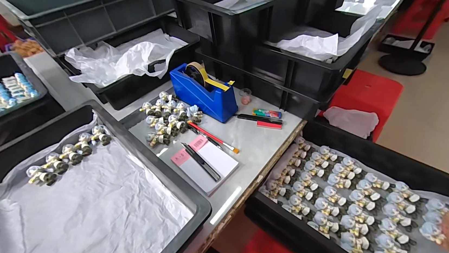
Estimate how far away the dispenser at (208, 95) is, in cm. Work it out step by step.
Opposite edges: (169, 72), (238, 110)
Physical span parallel to the image plane: about 22.5 cm
Apparent span = sqrt((238 - 169)^2 + (110 - 72)^2) = 79 px
Focal length: about 190 px
Depth = focal length * physical span / apparent span = 190 * 22.5 / 79 = 54.1 cm
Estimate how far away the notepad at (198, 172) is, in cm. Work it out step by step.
Opposite edges: (182, 147), (221, 184)
Physical span parallel to the image plane: about 12.4 cm
Apparent span = sqrt((221 - 182)^2 + (184 - 147)^2) = 54 px
Depth = focal length * physical span / apparent span = 190 * 12.4 / 54 = 43.6 cm
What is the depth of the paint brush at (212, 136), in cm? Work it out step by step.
Opposite edges: (187, 121), (238, 152)
Physical span parallel to the image plane: about 15.6 cm
Apparent span = sqrt((238 - 187)^2 + (152 - 121)^2) = 60 px
Depth = focal length * physical span / apparent span = 190 * 15.6 / 60 = 49.4 cm
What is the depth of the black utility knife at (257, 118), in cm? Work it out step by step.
Opposite edges: (233, 115), (282, 122)
Physical span parallel to the image plane: about 13.6 cm
Apparent span = sqrt((282 - 233)^2 + (122 - 115)^2) = 49 px
Depth = focal length * physical span / apparent span = 190 * 13.6 / 49 = 52.7 cm
